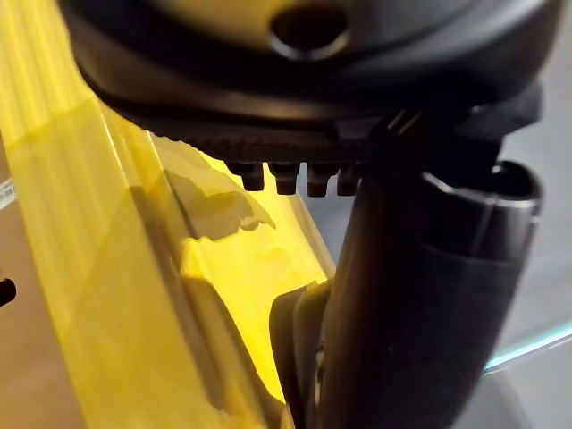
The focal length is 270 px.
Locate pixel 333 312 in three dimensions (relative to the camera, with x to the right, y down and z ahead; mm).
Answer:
(8, 19, 62)

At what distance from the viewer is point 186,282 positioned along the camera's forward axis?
0.096 m

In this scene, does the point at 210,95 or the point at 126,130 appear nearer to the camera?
the point at 210,95

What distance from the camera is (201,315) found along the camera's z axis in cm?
9.5

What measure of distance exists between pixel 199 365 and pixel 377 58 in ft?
0.322

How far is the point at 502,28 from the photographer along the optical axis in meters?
0.039

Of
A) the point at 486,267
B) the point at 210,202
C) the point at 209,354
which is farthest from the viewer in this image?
the point at 210,202

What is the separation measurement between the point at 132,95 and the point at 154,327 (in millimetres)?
79

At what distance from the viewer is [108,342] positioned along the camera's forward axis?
0.101 metres

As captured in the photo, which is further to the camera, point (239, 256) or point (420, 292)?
point (239, 256)

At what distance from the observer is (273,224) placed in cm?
19.2

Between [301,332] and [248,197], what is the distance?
0.106 m

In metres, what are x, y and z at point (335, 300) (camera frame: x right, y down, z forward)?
(0.009, 0.016, 0.061)

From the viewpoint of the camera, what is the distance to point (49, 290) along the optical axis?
10.9 cm

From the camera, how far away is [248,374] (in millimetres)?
95

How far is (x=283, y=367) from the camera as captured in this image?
0.094m

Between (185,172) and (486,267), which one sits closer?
(486,267)

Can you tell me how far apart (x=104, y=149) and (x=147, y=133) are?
0.063 ft

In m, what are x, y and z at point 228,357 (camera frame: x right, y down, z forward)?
(-0.025, 0.045, 0.094)

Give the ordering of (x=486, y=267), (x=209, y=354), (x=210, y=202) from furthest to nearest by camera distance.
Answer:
(x=210, y=202) → (x=209, y=354) → (x=486, y=267)

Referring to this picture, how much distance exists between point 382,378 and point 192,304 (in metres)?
0.069

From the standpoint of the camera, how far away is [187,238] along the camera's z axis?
0.332ft

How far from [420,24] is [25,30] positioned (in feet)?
0.586
